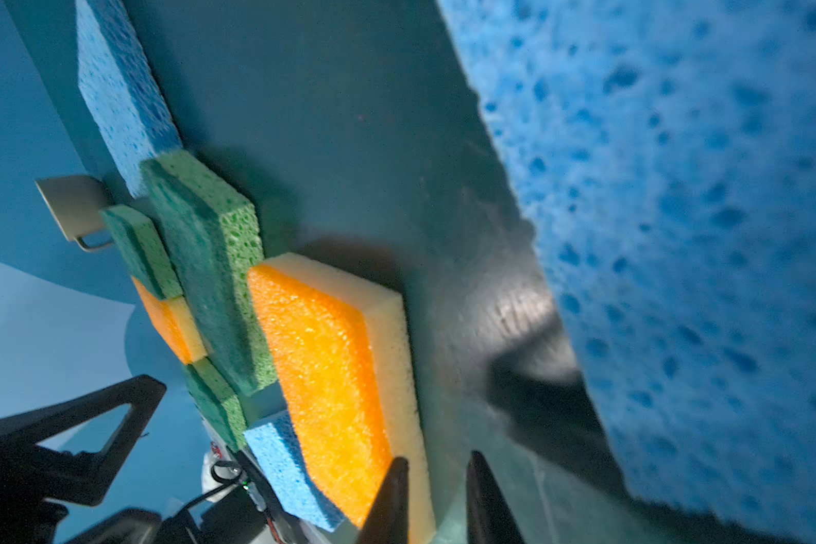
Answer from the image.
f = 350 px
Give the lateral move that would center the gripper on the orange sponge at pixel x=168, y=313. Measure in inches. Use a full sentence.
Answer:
Seen from the wrist camera, the orange sponge at pixel x=168, y=313 is offset from the fingertips by 10 inches left.
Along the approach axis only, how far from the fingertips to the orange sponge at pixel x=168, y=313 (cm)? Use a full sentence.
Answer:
Only counting the approach direction, the orange sponge at pixel x=168, y=313 is forward of the fingertip plane by 22 centimeters.
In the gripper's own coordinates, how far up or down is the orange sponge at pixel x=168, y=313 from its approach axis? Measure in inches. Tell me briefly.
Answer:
Go 3 inches down.
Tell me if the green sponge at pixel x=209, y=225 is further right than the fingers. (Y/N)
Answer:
N
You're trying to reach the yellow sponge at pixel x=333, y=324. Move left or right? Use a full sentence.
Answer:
The yellow sponge at pixel x=333, y=324 is positioned to the gripper's left.
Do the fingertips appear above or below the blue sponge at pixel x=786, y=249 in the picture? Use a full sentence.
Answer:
In the picture, the fingertips are below the blue sponge at pixel x=786, y=249.
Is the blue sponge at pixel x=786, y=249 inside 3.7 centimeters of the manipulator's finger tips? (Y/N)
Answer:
N
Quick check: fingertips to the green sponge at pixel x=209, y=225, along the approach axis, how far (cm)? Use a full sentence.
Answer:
For the fingertips to be even with the green sponge at pixel x=209, y=225, the arm must advance 8 centimeters.
